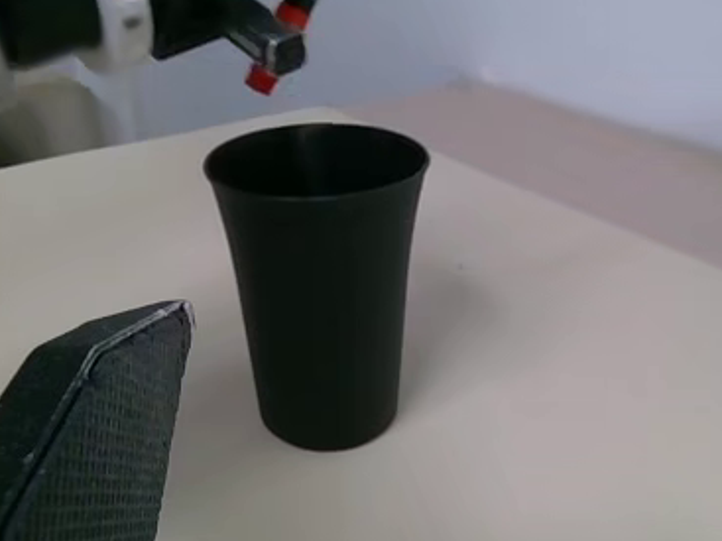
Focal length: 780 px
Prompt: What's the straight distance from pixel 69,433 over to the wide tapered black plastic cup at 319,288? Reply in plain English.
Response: The Euclidean distance from pixel 69,433 to the wide tapered black plastic cup at 319,288 measures 0.202 m.

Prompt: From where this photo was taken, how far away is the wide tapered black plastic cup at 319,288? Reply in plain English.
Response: The z-distance from the camera to the wide tapered black plastic cup at 319,288 is 0.269 m.

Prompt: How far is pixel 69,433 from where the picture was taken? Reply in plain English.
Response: The image puts pixel 69,433 at a depth of 0.068 m.

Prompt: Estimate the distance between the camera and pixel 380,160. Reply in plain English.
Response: Looking through the camera, pixel 380,160 is about 0.309 m away.

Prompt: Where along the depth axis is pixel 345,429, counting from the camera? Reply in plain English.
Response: The camera sees pixel 345,429 at a depth of 0.302 m.

